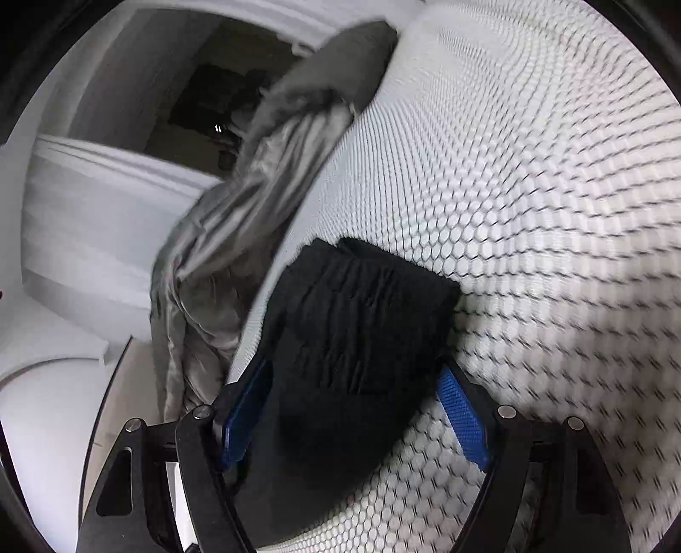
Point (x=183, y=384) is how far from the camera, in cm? 70.1 centimetres.
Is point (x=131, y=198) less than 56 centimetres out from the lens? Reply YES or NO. NO.
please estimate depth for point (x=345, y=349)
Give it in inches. 4.3 inches.
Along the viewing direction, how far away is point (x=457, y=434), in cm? 7.8 centimetres.
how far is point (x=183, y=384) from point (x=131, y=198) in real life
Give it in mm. 1469 millimetres.
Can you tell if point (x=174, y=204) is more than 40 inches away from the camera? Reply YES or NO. YES.
